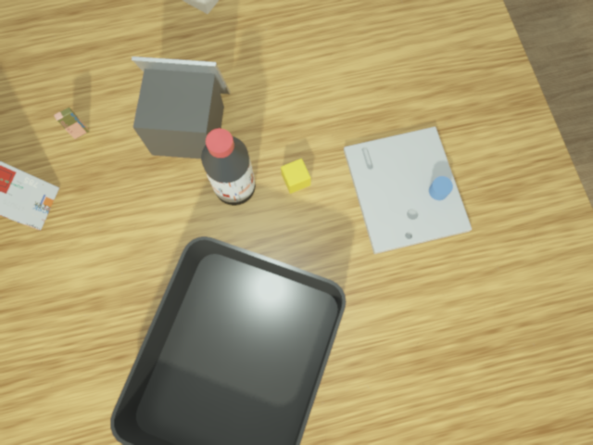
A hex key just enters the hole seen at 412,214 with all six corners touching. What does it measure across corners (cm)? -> 1.6 cm
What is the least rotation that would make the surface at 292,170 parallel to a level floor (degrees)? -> 0 deg
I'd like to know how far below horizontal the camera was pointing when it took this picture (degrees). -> 73 deg
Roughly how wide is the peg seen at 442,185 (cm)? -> 2.7 cm
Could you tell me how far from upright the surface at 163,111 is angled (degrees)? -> 90 deg
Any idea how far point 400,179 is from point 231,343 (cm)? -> 31.6 cm
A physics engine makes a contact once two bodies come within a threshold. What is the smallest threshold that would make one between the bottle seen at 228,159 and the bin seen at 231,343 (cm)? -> 6.7 cm
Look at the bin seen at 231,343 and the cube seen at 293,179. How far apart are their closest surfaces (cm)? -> 10.9 cm
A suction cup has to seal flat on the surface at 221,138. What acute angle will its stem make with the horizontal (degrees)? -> 90 deg
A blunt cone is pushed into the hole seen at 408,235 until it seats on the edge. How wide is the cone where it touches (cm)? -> 1.0 cm
